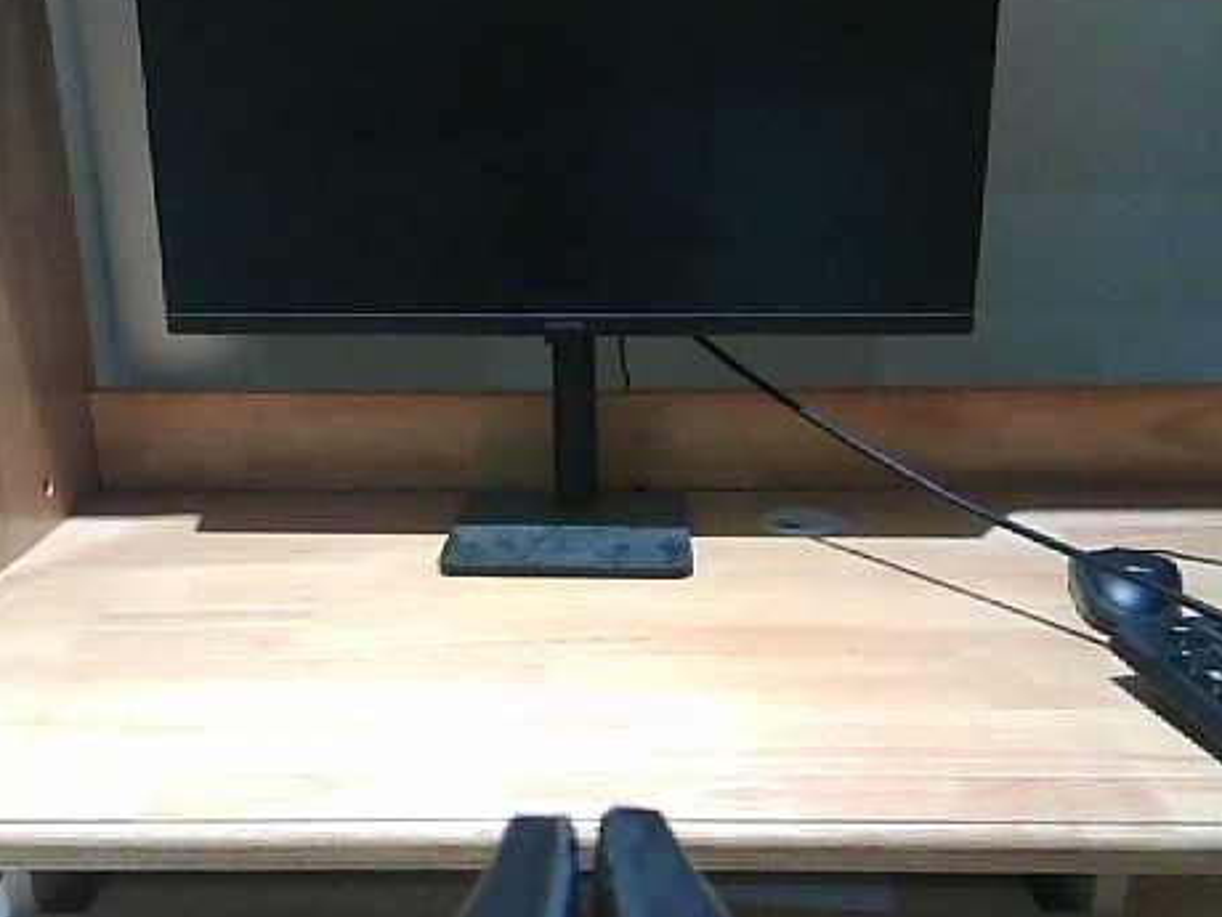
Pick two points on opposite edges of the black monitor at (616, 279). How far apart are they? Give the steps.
Physical size ≈ 52.2 cm
Endpoints: (163, 279), (976, 279)
Size in the image = 976 - 163 = 813 px
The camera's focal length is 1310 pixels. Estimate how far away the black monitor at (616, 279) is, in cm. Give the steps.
Depth = focal length × physical size / size in the image = 1310 × 52.2 / 813 = 84.1 cm
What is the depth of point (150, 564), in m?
0.901
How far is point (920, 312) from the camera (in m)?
0.848
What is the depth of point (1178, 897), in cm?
63.6
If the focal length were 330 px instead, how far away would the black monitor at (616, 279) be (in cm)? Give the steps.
Depth = focal length × physical size / size in the image = 330 × 52.2 / 813 = 21.2 cm
